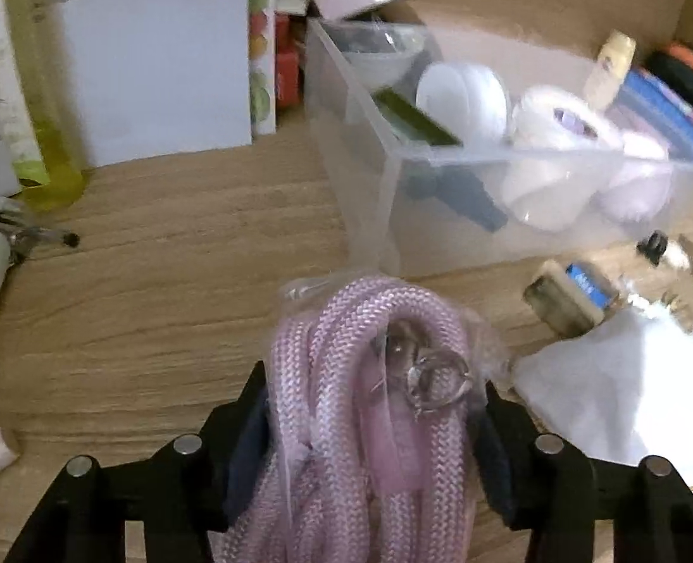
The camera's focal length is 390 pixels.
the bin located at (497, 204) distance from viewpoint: 5.7 in
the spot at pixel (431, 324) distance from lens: 4.4 in
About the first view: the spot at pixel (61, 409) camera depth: 5.0 in
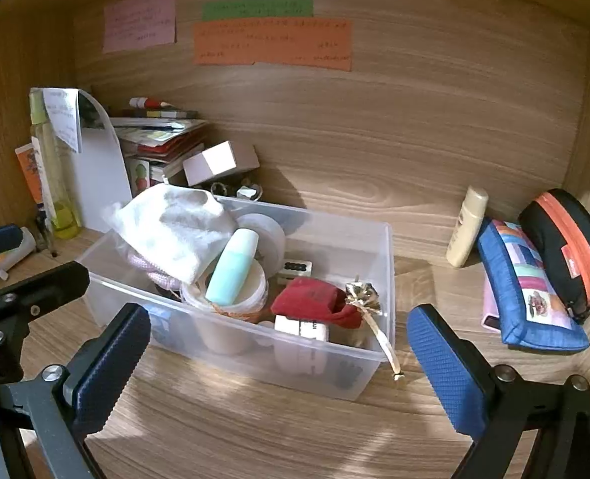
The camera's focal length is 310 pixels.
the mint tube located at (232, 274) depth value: 8.5 in
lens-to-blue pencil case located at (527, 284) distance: 9.3 in
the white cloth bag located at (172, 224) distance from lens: 8.5 in
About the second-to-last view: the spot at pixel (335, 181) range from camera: 8.1 in
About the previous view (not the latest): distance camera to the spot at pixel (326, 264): 7.3 in
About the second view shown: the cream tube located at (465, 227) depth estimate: 13.0 in
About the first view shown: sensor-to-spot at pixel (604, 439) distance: 4.6 in
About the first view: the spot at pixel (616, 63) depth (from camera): 12.2 in
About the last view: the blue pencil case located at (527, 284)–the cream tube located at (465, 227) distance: 4.5 in
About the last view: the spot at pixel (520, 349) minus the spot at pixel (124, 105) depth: -6.2 in
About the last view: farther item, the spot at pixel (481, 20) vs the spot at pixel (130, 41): the spot at pixel (130, 41)
